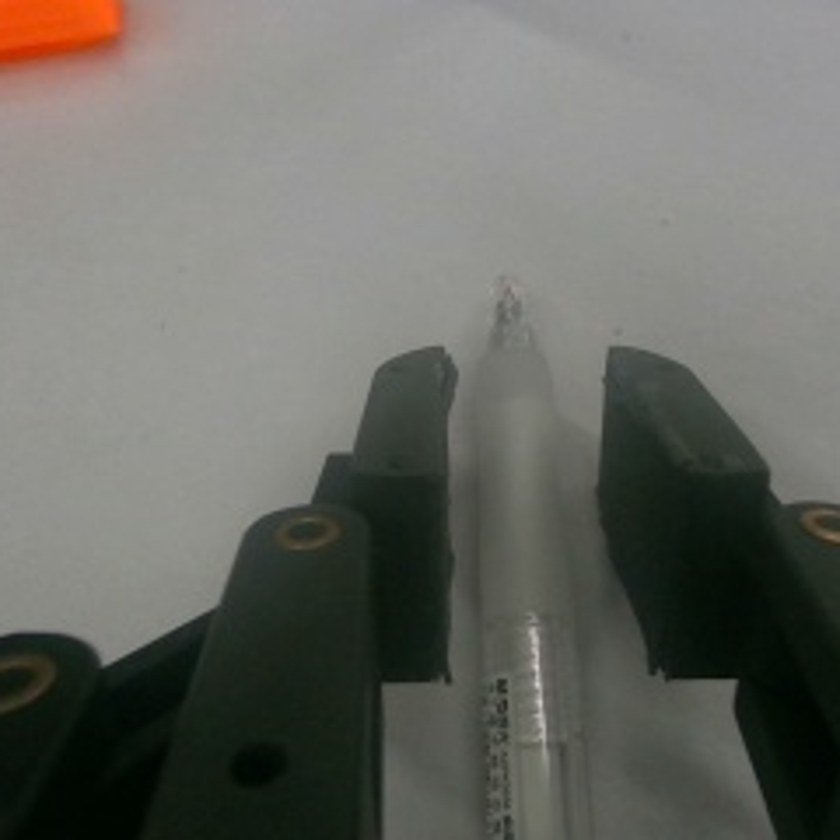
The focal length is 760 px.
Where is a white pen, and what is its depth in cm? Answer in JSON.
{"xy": [530, 687], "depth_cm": 9.0}
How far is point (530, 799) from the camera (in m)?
0.085
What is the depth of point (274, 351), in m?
0.121
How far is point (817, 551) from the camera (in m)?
0.067
